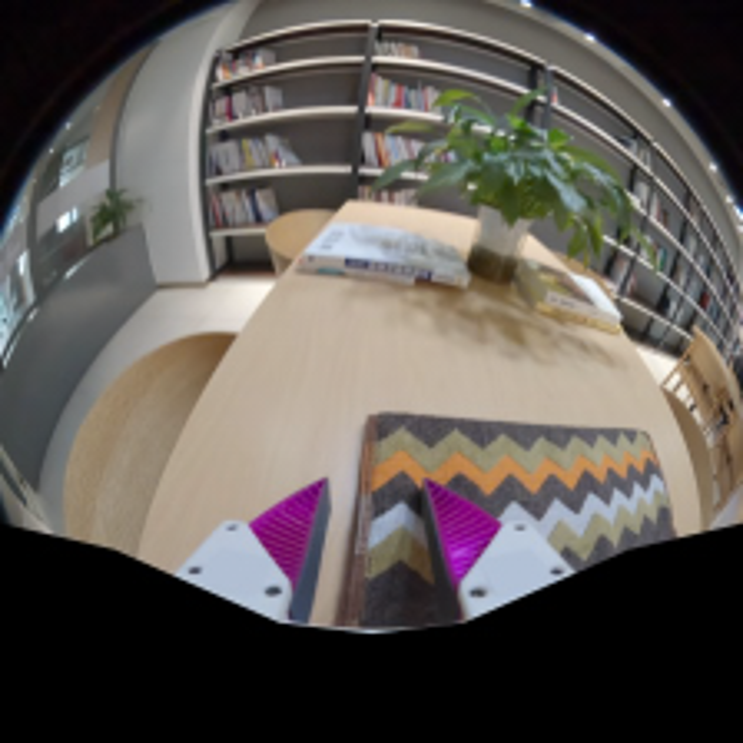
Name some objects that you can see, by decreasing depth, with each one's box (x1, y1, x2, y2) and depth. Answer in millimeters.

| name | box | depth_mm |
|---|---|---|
| book | [255, 189, 279, 222] | 1688 |
| book | [265, 133, 302, 166] | 1411 |
| wooden chair | [265, 209, 335, 275] | 702 |
| book | [299, 222, 471, 289] | 456 |
| book | [514, 259, 620, 328] | 411 |
| zigzag patterned notebook | [338, 415, 677, 627] | 179 |

